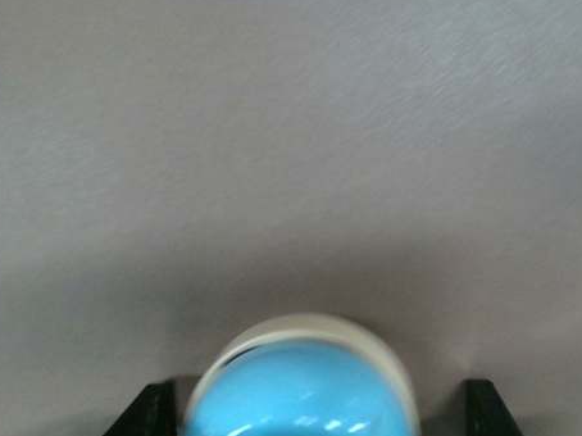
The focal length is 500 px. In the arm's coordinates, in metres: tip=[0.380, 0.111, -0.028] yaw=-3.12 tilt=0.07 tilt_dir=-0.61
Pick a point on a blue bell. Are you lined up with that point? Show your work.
Blue bell: at (300, 432)
Where the gripper would land: (320, 391)
Gap right in the image ≈ 0.002 m
Gap up in the image ≈ 0.015 m (as if seen from straight overhead; perspective puts the point's pixel below the landing spot)
Image right, in the arm's axes = (cos(yaw), sin(yaw)) = (cos(-3.12), sin(-3.12)) = (-1.000, -0.022)
Image up, in the arm's axes = (-sin(yaw), cos(yaw)) = (0.022, -1.000)
Move = gap right × image right + gap up × image up = 0.002 × (-1.000, -0.022) + 0.015 × (0.022, -1.000) = (-0.002, -0.015) m
Goal = tip + move = (0.380, 0.111) + (-0.002, -0.015) = (0.378, 0.096) m
Distance to move = √((-0.002)² + (-0.015)²) = 0.015 m
Lined up (within 0.02 m)? 0.015 < 0.02, so yes
